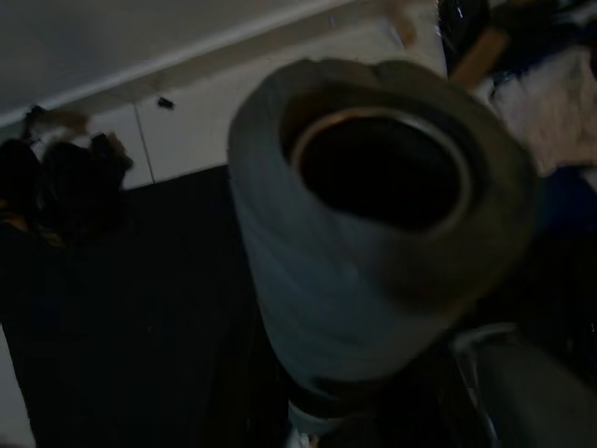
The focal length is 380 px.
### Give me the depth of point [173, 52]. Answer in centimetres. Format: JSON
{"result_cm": 62.2}

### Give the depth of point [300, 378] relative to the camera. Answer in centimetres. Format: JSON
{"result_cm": 6.4}

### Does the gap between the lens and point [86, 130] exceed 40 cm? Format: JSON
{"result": true}

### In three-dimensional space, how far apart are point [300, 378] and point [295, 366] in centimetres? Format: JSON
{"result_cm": 0.4}

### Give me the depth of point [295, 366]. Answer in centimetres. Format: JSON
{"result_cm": 6.2}

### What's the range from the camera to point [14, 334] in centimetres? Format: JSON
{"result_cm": 87.5}

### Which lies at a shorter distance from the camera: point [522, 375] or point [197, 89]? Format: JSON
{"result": "point [522, 375]"}

